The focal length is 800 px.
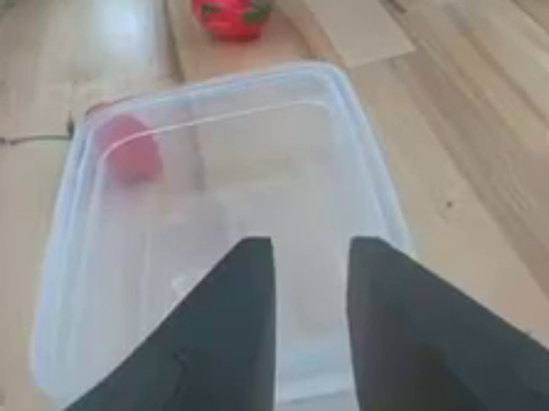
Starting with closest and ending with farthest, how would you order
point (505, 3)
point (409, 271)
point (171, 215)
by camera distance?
point (409, 271) → point (171, 215) → point (505, 3)

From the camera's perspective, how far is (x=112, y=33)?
0.556 m

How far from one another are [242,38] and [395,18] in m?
0.097

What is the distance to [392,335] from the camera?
8.6 centimetres

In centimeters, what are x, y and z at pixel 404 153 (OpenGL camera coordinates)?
(6.2, 2.5, -38.2)

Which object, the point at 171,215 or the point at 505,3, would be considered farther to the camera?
the point at 505,3

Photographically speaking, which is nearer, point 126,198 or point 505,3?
point 126,198

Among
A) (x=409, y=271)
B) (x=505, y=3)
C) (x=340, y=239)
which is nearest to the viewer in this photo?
(x=409, y=271)

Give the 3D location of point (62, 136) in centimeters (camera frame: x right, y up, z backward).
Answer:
(-12.2, 4.0, -45.5)

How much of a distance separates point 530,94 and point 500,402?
0.362m

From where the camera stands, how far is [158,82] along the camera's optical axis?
1.595 ft

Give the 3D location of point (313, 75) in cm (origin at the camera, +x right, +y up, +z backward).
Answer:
(1.7, 5.8, -34.9)

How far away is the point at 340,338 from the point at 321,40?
0.245m

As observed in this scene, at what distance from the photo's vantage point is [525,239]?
0.323 meters

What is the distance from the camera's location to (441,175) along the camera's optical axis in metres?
0.363

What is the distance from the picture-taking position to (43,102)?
0.494 metres

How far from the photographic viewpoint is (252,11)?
491 millimetres

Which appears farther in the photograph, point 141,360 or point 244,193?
point 244,193

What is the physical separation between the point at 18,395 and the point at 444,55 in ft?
0.942

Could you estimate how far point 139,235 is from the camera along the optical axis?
36.8 centimetres

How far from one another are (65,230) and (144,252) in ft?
0.159

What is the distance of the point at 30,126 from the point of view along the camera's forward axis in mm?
470

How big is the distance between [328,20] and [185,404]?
1.542 feet
